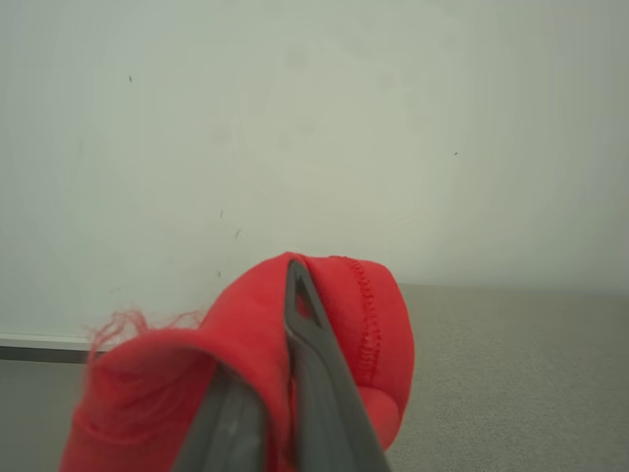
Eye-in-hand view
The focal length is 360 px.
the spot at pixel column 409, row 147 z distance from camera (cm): 62
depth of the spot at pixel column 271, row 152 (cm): 60
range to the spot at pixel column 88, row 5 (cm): 49
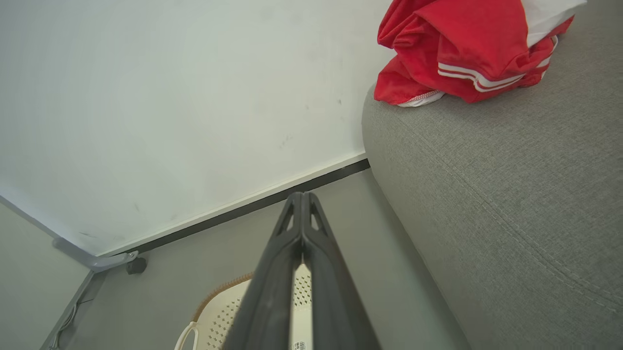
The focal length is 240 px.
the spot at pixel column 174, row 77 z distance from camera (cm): 56
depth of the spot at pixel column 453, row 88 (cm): 27
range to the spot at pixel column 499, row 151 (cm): 23
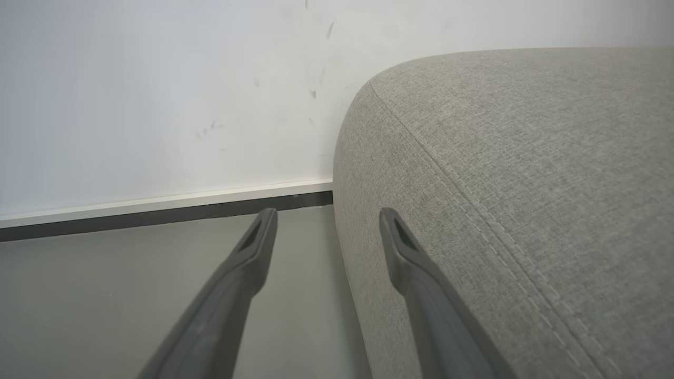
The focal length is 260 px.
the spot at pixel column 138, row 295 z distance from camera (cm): 43
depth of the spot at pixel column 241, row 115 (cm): 43
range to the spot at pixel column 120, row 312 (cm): 41
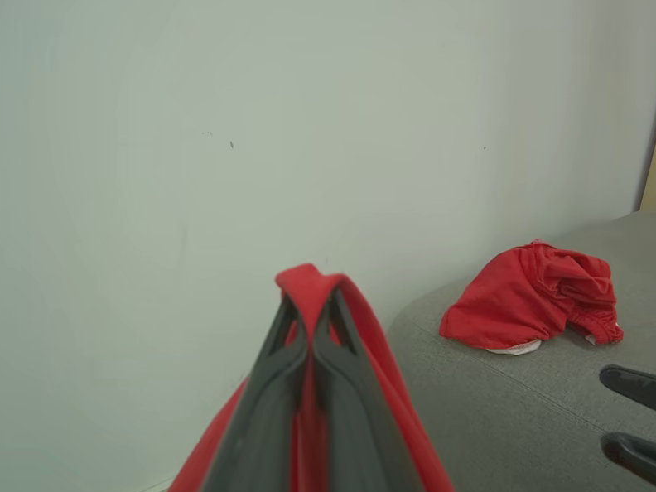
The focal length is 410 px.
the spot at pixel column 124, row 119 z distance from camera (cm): 48
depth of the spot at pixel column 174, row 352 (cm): 59
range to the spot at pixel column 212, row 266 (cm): 59
